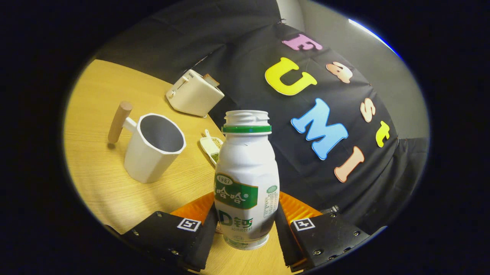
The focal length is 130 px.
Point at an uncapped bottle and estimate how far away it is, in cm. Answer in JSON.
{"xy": [247, 180], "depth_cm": 7.9}
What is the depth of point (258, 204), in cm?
8.4
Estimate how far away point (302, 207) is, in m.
0.09
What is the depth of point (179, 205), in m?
0.17
